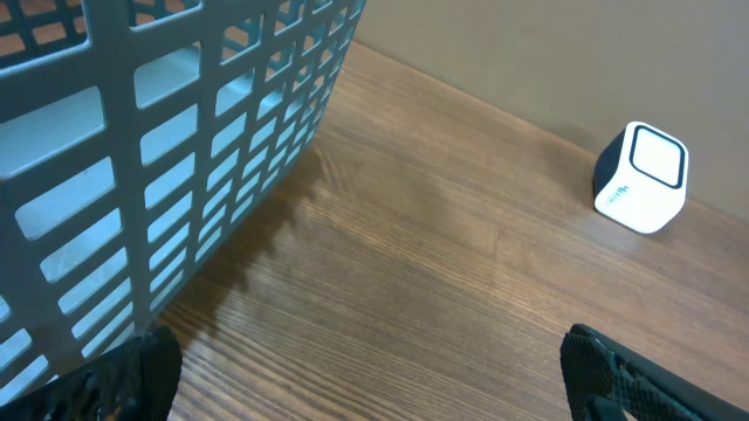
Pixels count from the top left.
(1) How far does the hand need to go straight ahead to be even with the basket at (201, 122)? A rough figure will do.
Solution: The basket at (201, 122) is 3 inches ahead.
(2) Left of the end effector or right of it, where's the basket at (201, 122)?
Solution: Looks like left.
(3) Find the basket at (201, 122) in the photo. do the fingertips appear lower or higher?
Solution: In the photo, the fingertips appear lower than the basket at (201, 122).
